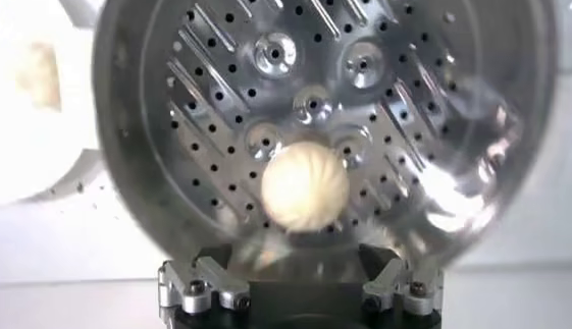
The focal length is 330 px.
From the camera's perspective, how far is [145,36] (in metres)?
0.248

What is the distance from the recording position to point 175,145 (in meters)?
0.288

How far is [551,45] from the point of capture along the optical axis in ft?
0.733

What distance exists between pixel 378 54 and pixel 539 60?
111 mm

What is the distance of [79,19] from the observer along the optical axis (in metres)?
0.382

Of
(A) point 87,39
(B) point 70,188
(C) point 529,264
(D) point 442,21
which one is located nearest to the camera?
(A) point 87,39

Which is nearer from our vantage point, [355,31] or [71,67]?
[71,67]

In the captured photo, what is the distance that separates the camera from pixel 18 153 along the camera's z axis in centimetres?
42.2

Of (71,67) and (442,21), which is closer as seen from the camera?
(71,67)

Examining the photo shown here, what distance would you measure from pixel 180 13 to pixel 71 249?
0.393 m

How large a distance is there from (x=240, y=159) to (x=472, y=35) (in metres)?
0.212

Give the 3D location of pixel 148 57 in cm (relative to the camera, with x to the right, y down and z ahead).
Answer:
(-10.7, -8.3, 25.8)

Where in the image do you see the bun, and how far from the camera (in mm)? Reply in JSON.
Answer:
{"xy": [304, 183], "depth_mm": 268}

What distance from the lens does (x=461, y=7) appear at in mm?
255

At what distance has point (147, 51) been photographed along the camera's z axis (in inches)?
10.07

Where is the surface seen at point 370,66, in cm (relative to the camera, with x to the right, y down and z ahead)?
(7.2, -8.3, 28.7)

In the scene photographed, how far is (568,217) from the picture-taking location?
53.9cm

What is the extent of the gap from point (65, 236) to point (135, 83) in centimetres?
33.6
